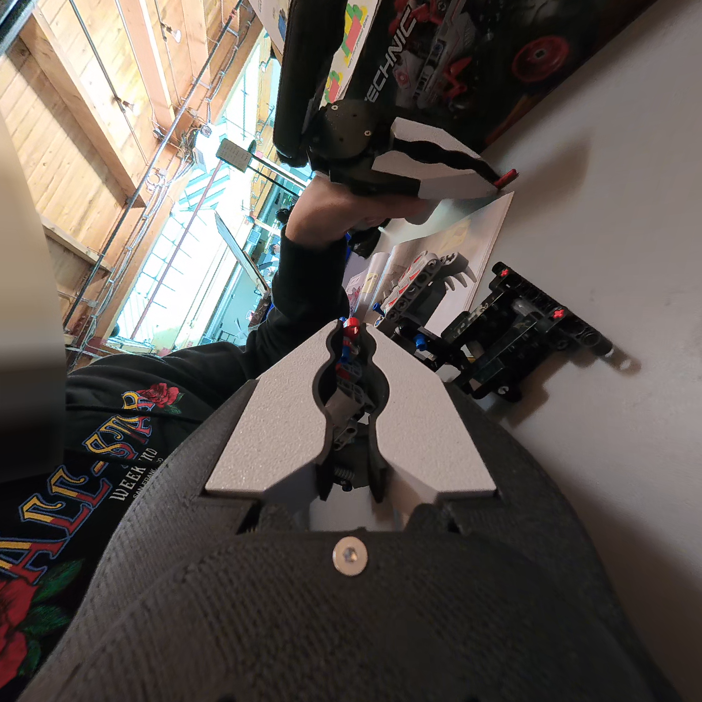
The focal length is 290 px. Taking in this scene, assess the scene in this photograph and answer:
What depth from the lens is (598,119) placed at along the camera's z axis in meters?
0.174

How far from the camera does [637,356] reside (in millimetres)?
111

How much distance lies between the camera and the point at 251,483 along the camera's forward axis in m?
0.065

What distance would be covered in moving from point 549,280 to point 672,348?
0.069 metres

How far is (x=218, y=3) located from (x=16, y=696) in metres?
7.850

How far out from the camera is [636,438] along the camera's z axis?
4.01 inches

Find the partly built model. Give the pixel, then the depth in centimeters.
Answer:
[524, 334], 13.4 centimeters

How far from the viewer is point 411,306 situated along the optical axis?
15.3cm

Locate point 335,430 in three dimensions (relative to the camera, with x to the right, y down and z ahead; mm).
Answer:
(-9, 46, 169)

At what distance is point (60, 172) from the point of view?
10.997ft

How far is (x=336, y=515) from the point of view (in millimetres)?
266

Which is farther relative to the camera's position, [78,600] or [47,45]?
[47,45]

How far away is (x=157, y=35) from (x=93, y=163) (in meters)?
1.913

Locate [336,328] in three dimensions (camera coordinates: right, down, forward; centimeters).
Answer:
(-0.6, -1.0, 12.4)

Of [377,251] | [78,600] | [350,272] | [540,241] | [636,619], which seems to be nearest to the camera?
[636,619]

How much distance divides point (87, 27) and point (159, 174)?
193.2 centimetres

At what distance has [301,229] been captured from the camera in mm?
289

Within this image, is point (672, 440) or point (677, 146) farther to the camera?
point (677, 146)

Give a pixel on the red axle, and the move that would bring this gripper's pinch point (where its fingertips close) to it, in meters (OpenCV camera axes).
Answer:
(507, 176), offset (0.120, -0.120, 0.074)
